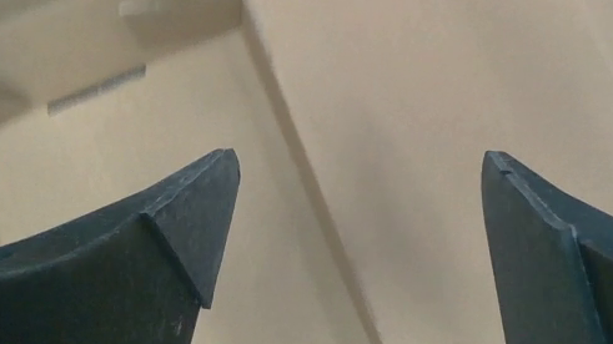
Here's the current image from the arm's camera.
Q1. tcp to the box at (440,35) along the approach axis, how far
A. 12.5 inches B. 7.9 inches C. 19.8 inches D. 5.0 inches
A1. D

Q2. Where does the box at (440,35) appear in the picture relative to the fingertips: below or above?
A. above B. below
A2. A

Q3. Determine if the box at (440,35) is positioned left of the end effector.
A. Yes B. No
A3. B

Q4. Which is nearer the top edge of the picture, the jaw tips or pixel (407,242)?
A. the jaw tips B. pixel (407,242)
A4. A

